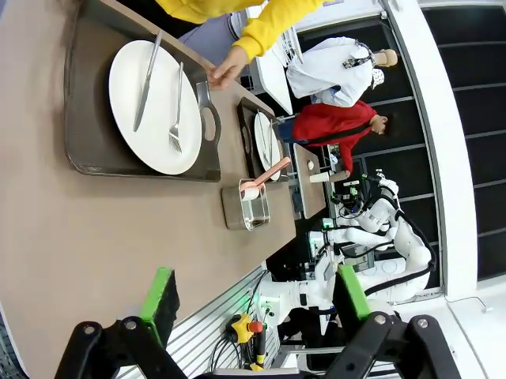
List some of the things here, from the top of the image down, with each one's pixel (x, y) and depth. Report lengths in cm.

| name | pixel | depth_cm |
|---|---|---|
| silver knife | [141, 106] | 44.5 |
| dark gray tray | [247, 110] | 94.0 |
| white plate | [262, 127] | 102.2 |
| silver fork | [174, 140] | 53.2 |
| white plate | [150, 143] | 45.9 |
| dark gray tray | [95, 145] | 35.8 |
| pink handled utensil | [285, 162] | 71.0 |
| white cup | [323, 177] | 265.8 |
| square metal container | [239, 214] | 65.7 |

